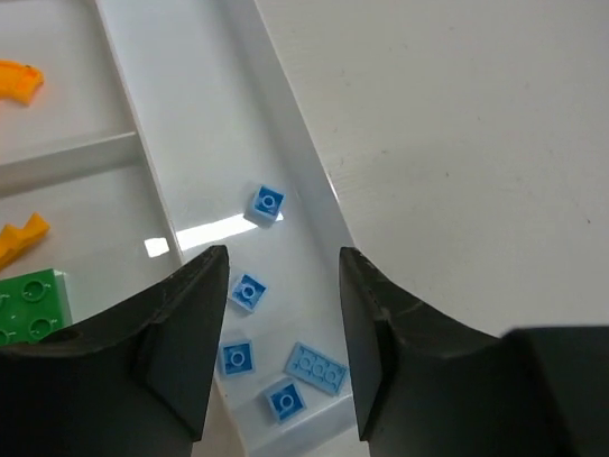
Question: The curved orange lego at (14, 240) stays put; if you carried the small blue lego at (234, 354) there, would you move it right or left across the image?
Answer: left

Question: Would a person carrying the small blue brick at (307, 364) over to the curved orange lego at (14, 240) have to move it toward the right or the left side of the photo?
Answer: left

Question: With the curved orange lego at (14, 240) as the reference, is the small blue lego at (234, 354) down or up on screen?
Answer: down

